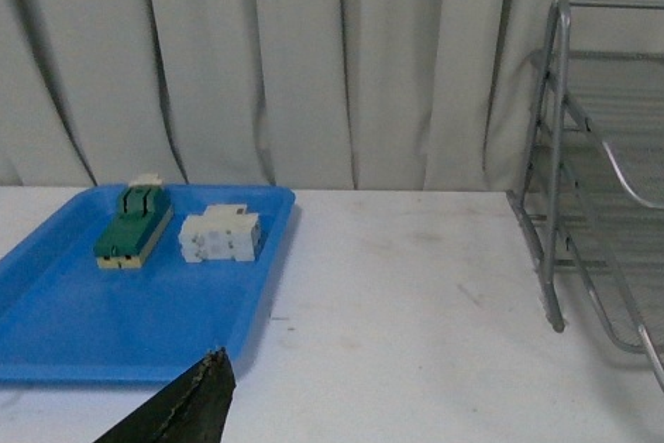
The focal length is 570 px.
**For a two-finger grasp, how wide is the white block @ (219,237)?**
3 inches

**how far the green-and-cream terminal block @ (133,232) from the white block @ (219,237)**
4 inches

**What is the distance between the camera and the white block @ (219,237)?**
23 inches

